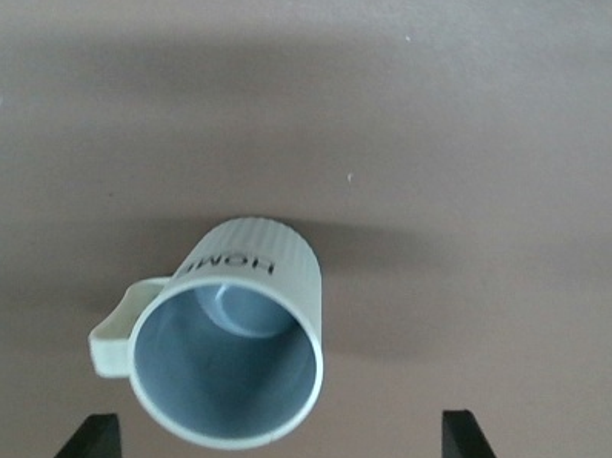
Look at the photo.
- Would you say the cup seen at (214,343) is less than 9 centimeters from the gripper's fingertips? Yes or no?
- No.
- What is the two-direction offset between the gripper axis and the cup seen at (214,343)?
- Left: 4.7 centimeters, then down: 3.4 centimeters.
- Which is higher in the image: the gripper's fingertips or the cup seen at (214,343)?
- The cup seen at (214,343).
